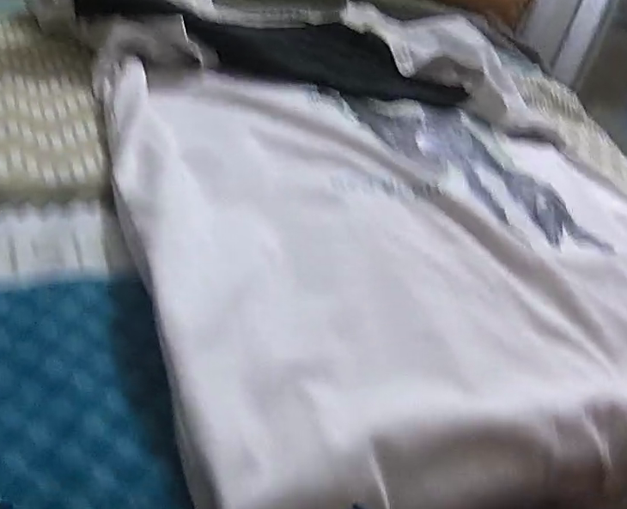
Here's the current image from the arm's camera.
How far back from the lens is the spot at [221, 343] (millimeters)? Roughly 191 mm.
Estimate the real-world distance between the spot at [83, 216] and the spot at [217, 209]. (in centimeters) Roughly 5.3 cm.
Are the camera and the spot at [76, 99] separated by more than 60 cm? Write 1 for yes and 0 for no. 0
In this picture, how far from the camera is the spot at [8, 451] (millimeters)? Roughly 149 mm.
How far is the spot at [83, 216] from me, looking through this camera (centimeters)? Roughly 24.1 cm.
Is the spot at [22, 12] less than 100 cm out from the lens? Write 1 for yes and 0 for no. 1
